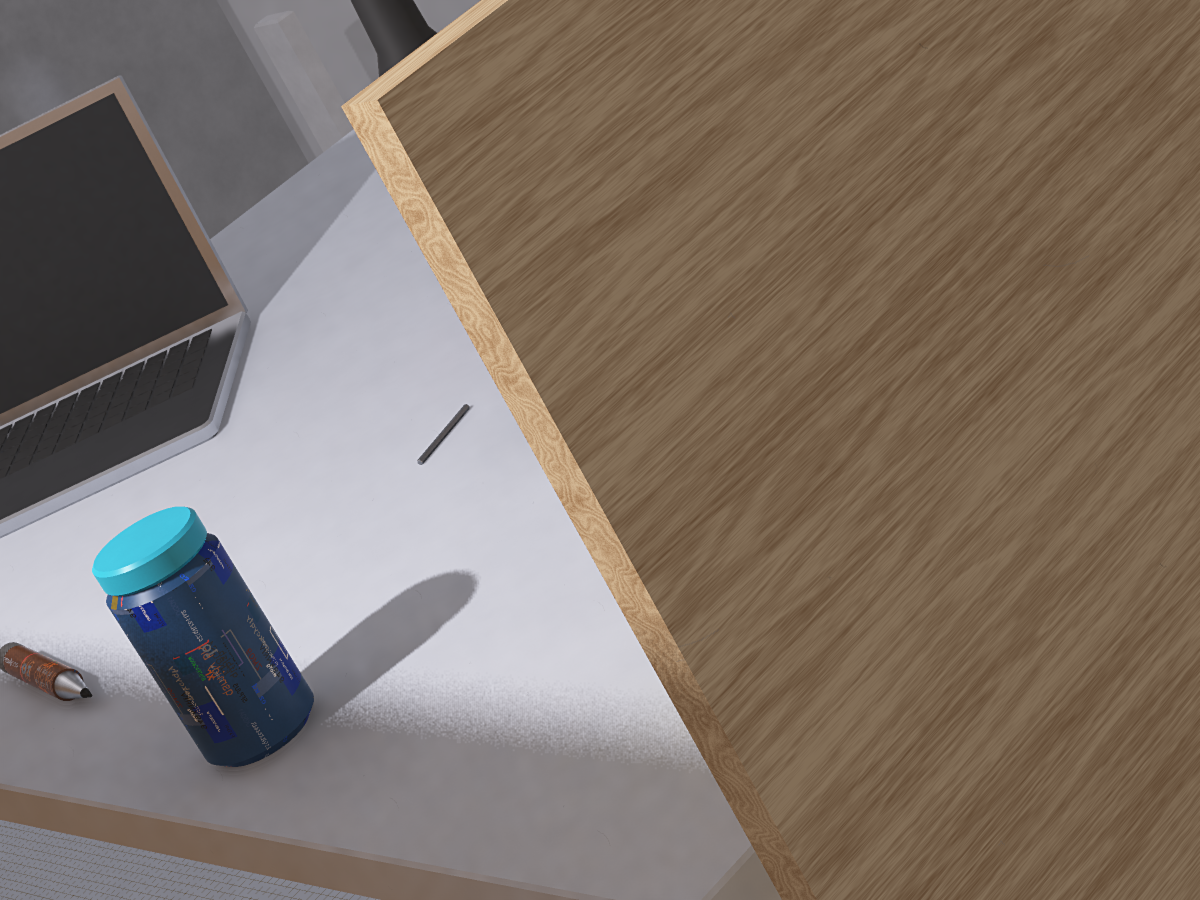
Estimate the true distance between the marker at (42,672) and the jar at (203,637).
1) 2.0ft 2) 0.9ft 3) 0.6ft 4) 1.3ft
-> 2) 0.9ft
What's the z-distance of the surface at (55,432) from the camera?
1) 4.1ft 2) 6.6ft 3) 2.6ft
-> 2) 6.6ft
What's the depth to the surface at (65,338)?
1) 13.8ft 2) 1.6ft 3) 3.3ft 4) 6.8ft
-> 4) 6.8ft
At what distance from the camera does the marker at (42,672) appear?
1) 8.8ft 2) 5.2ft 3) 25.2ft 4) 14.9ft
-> 2) 5.2ft
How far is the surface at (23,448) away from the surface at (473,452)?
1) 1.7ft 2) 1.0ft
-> 1) 1.7ft
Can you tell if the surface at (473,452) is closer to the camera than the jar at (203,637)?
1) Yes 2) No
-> 2) No
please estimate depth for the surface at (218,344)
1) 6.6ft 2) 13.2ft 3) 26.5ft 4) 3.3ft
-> 1) 6.6ft
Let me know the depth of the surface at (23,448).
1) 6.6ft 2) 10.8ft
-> 1) 6.6ft
